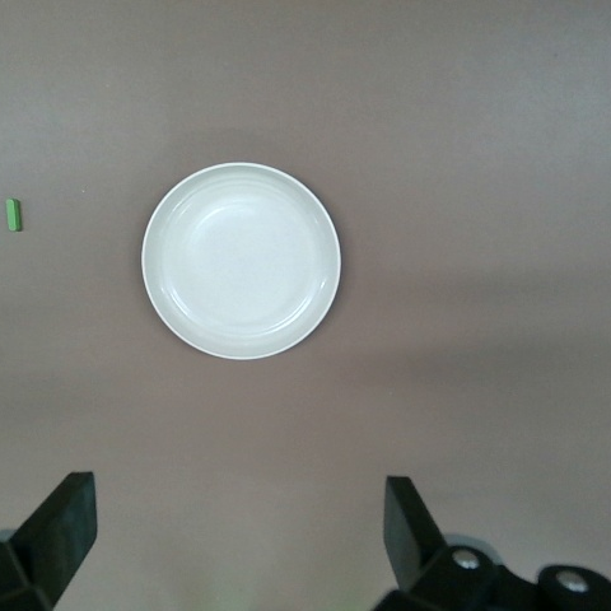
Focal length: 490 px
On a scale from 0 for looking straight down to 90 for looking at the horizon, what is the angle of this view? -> About 14 degrees
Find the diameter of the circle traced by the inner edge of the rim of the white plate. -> About 7 inches
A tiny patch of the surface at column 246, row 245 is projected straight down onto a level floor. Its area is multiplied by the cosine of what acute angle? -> About 1 degree
